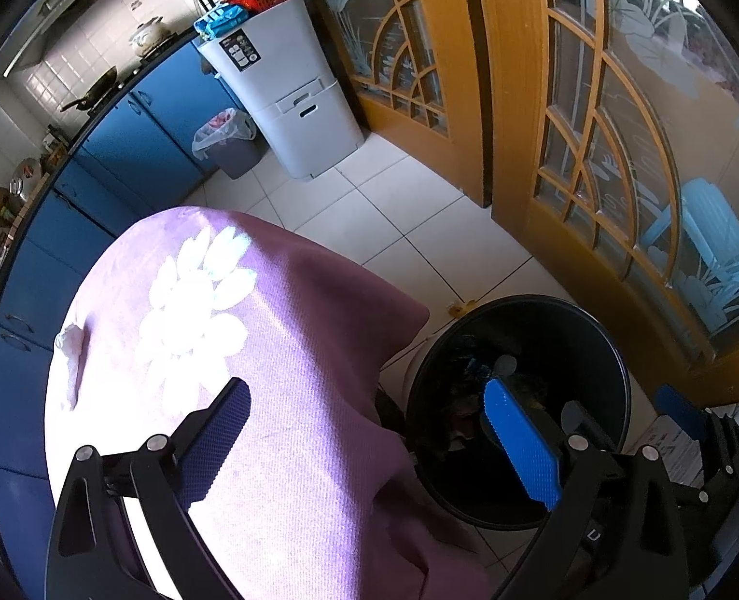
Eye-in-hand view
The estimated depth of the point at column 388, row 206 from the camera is 95cm.
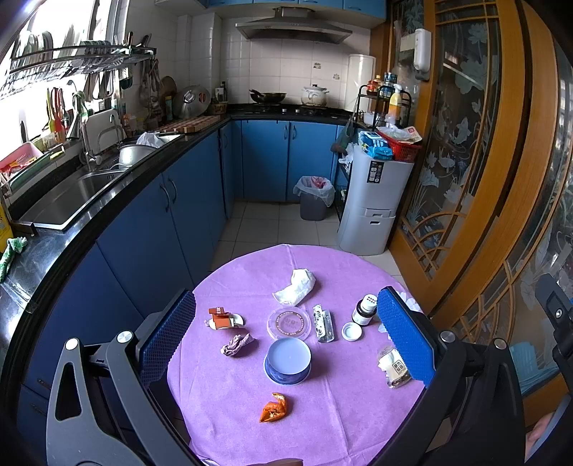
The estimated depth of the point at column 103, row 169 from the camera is 67cm.
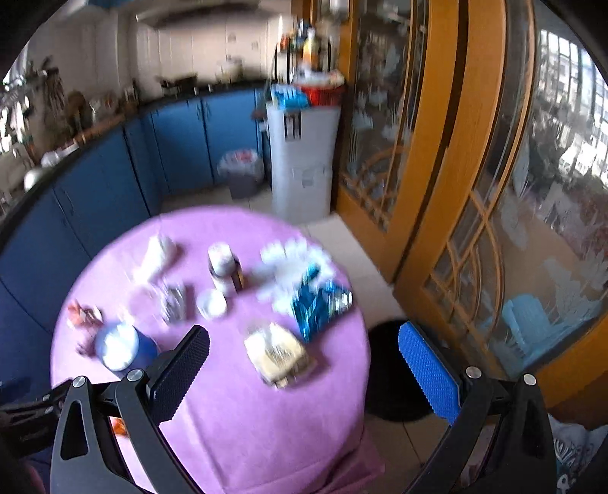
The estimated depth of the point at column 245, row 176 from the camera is 148cm.
